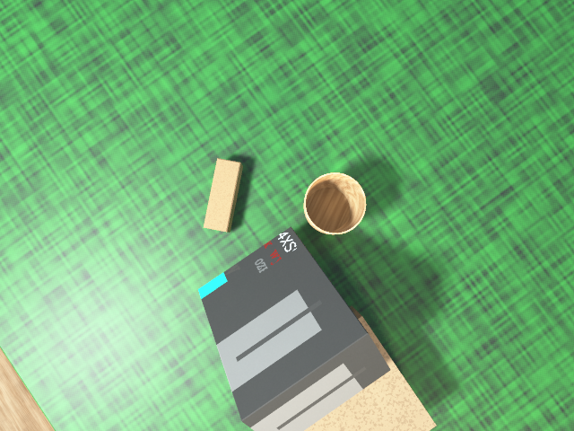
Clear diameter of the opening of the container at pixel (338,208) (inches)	1.6 in
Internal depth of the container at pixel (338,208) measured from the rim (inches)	2.1 in
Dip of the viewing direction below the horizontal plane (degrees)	86°
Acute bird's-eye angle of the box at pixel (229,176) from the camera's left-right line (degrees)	79°
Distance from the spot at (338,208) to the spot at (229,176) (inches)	3.6 in
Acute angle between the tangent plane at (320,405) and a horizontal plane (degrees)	42°
